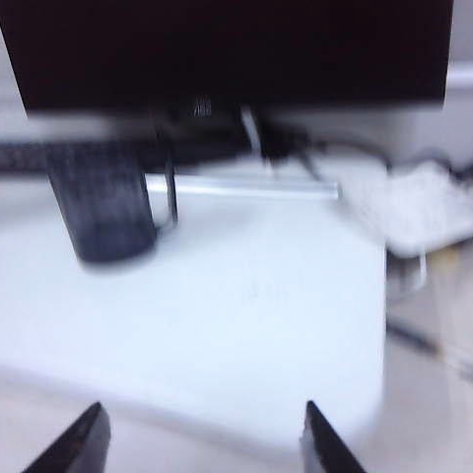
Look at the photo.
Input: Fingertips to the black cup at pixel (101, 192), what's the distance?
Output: Measured at the fingertips, my distance to the black cup at pixel (101, 192) is 29.9 centimetres.
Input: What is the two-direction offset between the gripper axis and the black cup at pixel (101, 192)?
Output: Aligning the claw with the black cup at pixel (101, 192) in the end effector's frame takes 11.6 centimetres to the left and 7.9 centimetres down.
